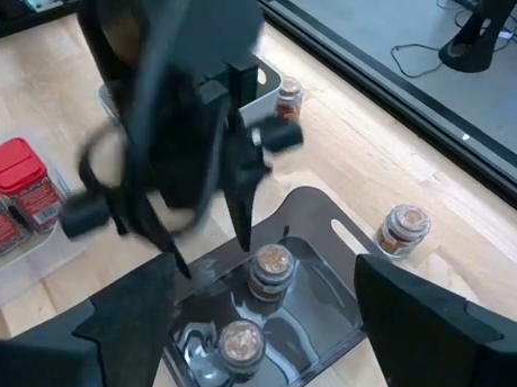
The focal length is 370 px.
<question>Say whether the small round spice jar @ (x=404, y=228) is left of the gripper.</question>
<answer>no</answer>
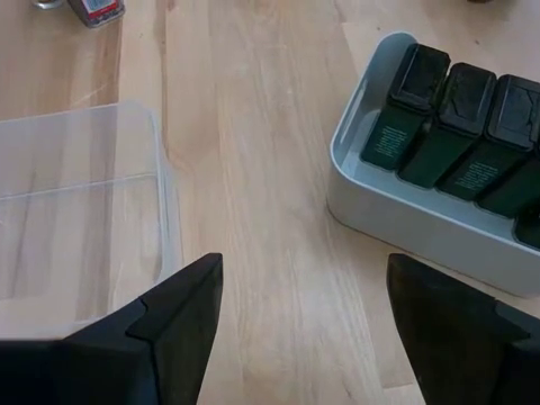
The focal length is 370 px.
<question>Say whether the white tray @ (x=434, y=224) is left of the gripper.</question>
<answer>no</answer>
